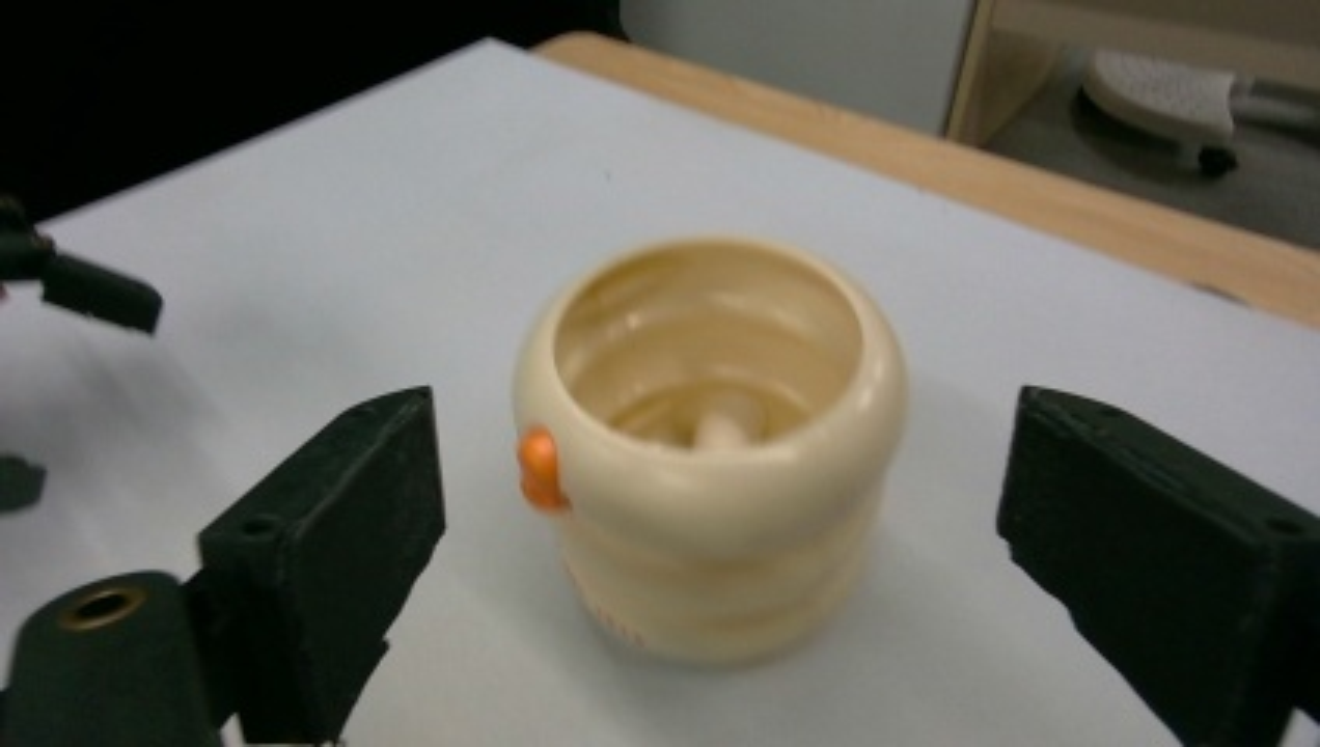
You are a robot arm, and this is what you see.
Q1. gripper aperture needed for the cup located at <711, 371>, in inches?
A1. ~3.5 inches.

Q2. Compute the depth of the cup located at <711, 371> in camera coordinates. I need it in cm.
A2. ~22.8 centimeters.

